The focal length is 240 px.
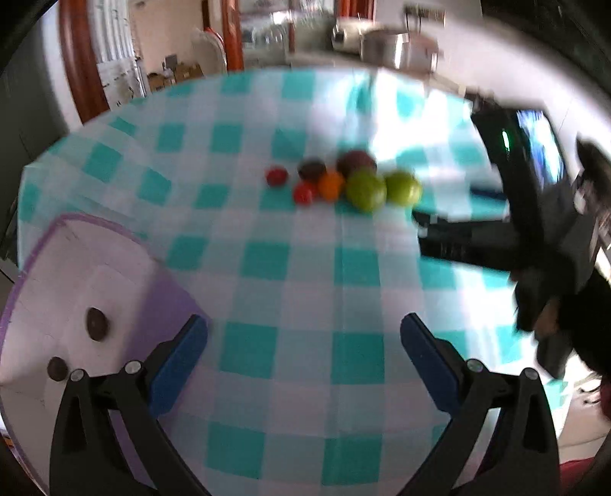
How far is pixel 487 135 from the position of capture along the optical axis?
0.270 feet

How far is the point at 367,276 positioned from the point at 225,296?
0.545 feet

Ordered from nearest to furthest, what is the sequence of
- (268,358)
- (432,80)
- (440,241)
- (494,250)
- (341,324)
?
(494,250), (440,241), (268,358), (341,324), (432,80)

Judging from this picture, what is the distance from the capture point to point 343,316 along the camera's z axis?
0.24 m

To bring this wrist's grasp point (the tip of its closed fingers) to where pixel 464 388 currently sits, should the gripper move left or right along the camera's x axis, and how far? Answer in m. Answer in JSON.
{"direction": "right", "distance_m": 0.053}

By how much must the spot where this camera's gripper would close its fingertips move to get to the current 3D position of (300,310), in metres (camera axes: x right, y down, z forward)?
(-0.004, 0.028, 0.115)

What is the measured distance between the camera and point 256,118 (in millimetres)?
341

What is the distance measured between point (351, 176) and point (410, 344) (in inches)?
10.51

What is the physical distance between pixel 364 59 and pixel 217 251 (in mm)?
988

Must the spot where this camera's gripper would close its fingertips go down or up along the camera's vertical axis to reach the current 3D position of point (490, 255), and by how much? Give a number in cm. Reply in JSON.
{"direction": "up", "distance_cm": 3.2}

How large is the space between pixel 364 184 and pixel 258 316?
21.0cm

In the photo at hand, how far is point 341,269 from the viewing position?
10.90 inches

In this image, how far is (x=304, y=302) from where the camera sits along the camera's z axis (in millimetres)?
250

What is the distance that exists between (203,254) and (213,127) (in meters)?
0.22

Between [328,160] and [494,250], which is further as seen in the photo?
[328,160]

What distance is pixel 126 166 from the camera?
0.919 ft

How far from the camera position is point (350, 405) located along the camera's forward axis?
18.6cm

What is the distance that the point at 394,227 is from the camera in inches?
12.62

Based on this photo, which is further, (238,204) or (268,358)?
(238,204)

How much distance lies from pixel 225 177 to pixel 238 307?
8.81 inches

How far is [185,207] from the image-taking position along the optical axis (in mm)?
335

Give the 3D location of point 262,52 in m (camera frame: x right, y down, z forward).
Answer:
(-0.275, -1.317, 1.133)

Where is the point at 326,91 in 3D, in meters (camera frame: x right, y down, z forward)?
(0.037, -0.268, 0.330)

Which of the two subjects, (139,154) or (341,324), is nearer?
(341,324)

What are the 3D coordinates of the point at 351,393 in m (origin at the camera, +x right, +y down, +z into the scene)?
(0.045, 0.136, 0.193)

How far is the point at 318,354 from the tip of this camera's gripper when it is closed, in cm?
11.0

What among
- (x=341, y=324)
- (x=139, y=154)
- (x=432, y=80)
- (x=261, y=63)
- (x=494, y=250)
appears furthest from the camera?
(x=261, y=63)
